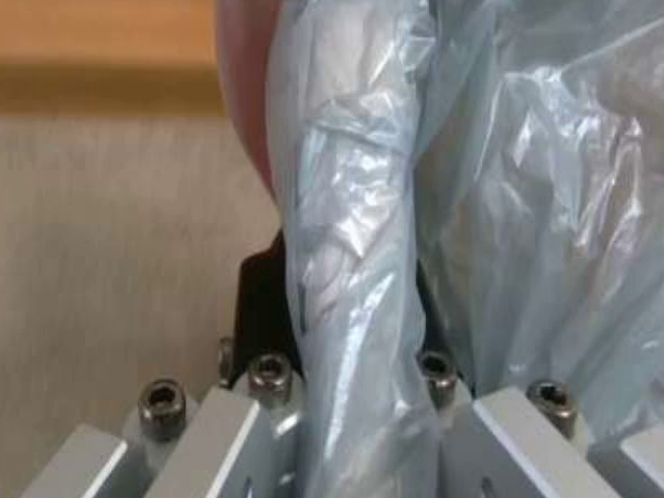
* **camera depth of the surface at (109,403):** 342 millimetres.
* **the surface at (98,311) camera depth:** 359 millimetres.
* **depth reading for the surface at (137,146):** 405 millimetres.
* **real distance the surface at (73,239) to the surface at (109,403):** 95 millimetres.
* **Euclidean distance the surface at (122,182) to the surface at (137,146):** 26 millimetres.
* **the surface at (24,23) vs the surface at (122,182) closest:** The surface at (24,23).
